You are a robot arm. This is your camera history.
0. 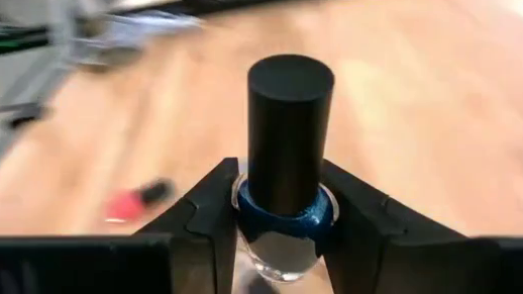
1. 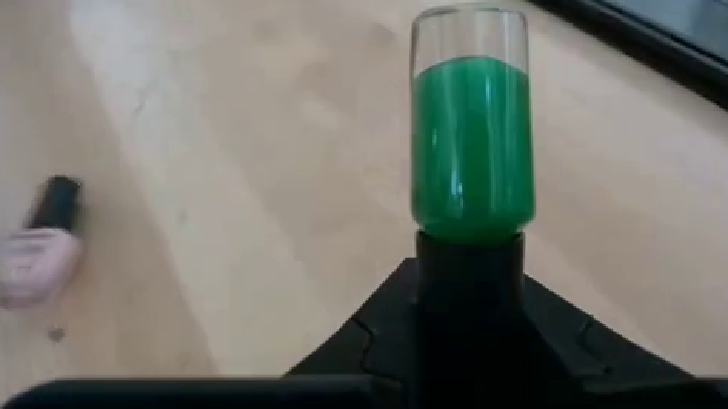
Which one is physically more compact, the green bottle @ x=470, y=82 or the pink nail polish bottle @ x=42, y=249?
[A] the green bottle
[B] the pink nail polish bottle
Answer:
A
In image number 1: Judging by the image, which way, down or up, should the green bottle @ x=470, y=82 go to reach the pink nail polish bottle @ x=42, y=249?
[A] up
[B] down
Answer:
B
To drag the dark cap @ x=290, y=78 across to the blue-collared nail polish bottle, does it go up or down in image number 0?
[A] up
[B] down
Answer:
B
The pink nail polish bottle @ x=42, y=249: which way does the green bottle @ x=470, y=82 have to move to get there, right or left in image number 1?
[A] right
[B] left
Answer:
B
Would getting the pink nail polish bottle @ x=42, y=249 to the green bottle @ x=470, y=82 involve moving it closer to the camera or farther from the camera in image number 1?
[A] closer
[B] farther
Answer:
A
